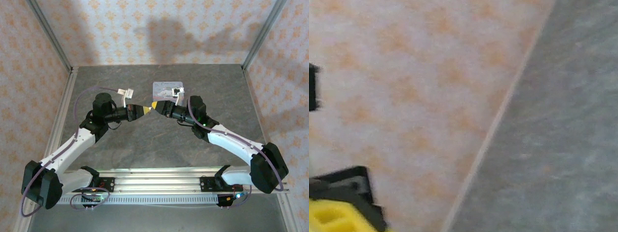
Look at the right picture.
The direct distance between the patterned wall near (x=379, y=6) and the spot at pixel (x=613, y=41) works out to 39cm.
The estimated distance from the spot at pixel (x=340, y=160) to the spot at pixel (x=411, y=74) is 20cm.
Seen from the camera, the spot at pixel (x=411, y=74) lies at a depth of 70cm.
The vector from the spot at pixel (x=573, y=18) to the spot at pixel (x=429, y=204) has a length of 42cm.
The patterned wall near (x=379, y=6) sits 67cm from the camera.
